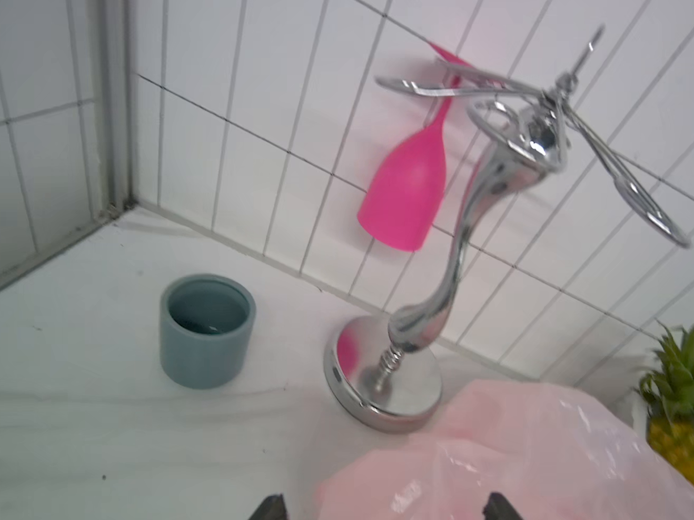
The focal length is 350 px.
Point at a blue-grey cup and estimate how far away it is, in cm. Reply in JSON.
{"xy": [208, 307], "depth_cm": 33.8}
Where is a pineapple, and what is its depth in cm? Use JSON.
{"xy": [678, 388], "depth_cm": 45.7}
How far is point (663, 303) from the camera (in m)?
0.478
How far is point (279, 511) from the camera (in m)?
0.090
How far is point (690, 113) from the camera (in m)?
0.357
